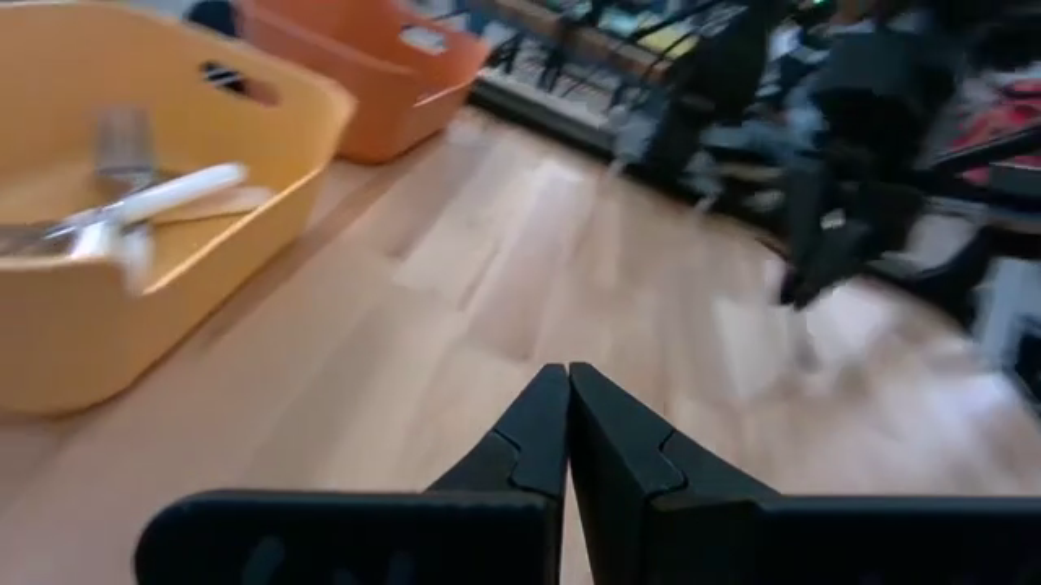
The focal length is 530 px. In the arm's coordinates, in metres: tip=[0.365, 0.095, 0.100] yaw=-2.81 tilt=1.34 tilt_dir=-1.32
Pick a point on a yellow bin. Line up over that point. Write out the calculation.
Yellow bin: pixel (95, 56)
Where the gripper would land: below the image
Error right in the image ≈ -0.230 m
Error up in the image ≈ 0.214 m
Image right, in the arm's axes = (cos(yaw), sin(yaw)) = (cos(-2.81), sin(-2.81)) = (-0.946, -0.326)
Image up, in the arm's axes = (-sin(yaw), cos(yaw)) = (0.326, -0.946)
Move = error right · image right + error up · image up = -0.230 · (-0.946, -0.326) + 0.214 · (0.326, -0.946) = (0.287, -0.127) m
Goal = tip + move = (0.365, 0.095) + (0.287, -0.127) = (0.652, -0.032) m
Length of the move = √(0.287² + (-0.127)²) = 0.314 m
Lined up already (within 0.02 m)? 0.314 ≥ 0.02, so no
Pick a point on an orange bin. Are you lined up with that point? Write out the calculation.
Orange bin: pixel (378, 72)
Where the gripper would land: below the image
Error right in the image ≈ -0.103 m
Error up in the image ≈ 0.293 m
Image right, in the arm's axes = (cos(yaw), sin(yaw)) = (cos(-2.81), sin(-2.81)) = (-0.946, -0.326)
Image up, in the arm's axes = (-sin(yaw), cos(yaw)) = (0.326, -0.946)
Move = error right · image right + error up · image up = -0.103 · (-0.946, -0.326) + 0.293 · (0.326, -0.946) = (0.193, -0.244) m
Goal = tip + move = (0.365, 0.095) + (0.193, -0.244) = (0.558, -0.149) m
Length of the move = √(0.193² + (-0.244)²) = 0.311 m
Lined up (within 0.02 m)? 0.311 ≥ 0.02, so no
